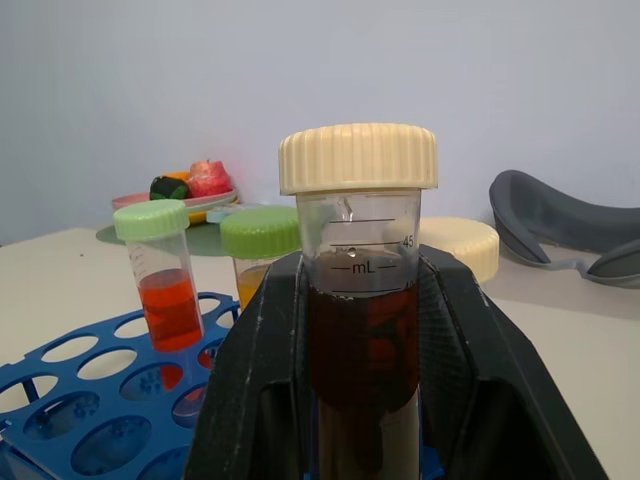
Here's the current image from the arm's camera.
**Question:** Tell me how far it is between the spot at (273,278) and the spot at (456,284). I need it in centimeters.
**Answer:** 3.5

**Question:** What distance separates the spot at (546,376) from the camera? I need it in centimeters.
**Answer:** 6.1

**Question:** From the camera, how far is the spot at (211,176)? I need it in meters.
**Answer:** 0.751

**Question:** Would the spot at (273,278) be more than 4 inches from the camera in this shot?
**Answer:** No.

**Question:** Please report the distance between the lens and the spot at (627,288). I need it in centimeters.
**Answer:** 37.6

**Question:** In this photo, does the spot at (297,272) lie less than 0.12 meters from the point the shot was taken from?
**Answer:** Yes.

